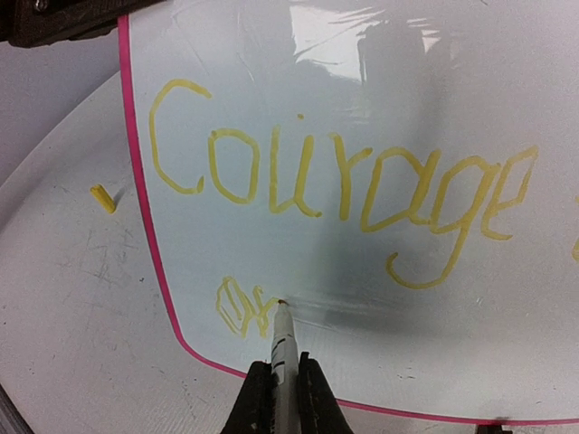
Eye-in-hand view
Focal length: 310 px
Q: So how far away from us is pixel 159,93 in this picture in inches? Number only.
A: 4.4
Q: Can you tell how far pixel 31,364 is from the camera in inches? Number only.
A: 8.9
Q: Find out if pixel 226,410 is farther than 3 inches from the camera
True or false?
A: true
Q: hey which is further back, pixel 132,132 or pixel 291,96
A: pixel 132,132
